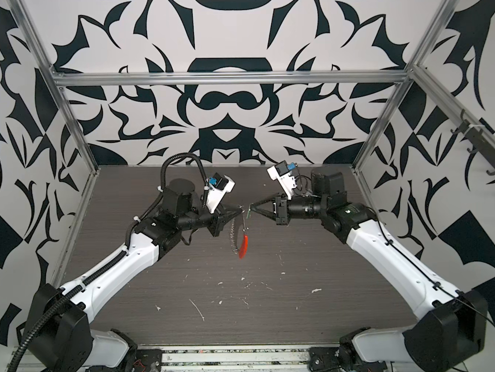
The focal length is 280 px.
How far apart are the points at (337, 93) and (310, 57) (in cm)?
19.3
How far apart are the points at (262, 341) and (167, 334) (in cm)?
27.4
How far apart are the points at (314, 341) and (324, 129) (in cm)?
79.5
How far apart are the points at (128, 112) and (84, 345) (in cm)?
85.4
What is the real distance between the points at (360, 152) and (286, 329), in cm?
84.0
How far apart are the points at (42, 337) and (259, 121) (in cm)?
96.8
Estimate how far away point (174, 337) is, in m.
0.805
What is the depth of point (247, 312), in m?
0.855
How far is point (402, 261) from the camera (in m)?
0.480
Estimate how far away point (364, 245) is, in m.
0.530
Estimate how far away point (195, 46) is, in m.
0.895
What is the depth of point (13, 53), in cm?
80.0
